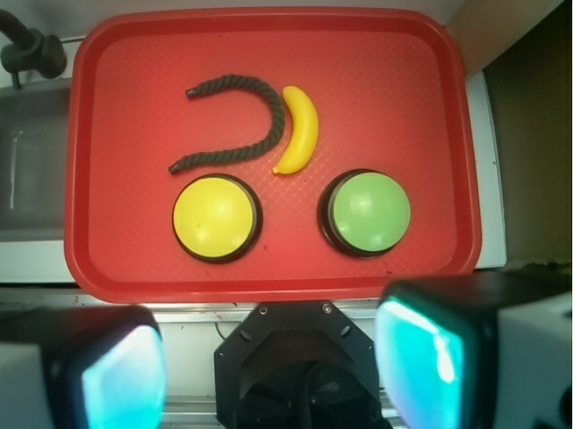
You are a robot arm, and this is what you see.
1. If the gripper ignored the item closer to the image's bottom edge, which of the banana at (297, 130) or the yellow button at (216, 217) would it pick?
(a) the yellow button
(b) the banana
b
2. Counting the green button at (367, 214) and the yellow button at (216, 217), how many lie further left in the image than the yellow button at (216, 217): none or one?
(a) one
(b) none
b
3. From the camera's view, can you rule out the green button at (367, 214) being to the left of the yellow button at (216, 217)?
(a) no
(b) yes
b
